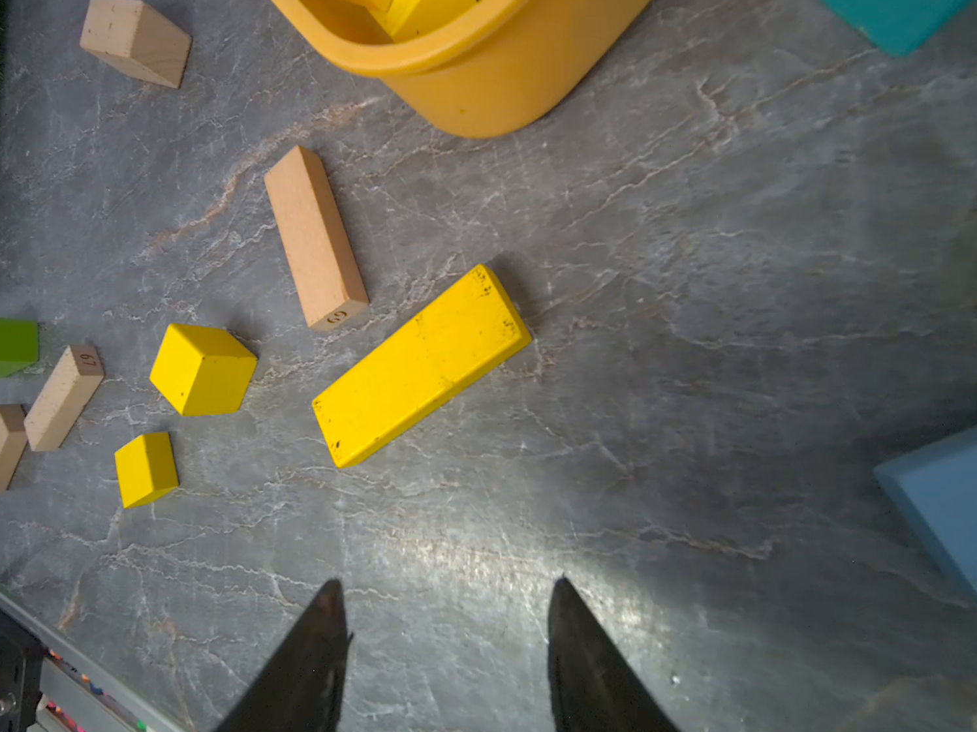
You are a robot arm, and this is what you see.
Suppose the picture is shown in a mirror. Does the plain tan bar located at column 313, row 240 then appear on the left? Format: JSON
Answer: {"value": "no"}
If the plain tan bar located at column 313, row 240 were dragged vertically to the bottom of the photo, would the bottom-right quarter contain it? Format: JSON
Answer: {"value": "no"}
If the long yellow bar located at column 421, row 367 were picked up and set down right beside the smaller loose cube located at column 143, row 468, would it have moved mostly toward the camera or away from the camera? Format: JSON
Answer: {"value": "away from the camera"}
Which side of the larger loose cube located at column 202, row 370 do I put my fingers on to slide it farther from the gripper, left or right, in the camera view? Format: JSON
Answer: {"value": "right"}
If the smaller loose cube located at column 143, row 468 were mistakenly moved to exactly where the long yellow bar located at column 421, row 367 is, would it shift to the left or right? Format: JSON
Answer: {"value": "right"}
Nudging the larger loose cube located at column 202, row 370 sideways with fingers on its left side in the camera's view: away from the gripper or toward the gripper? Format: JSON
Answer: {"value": "toward the gripper"}
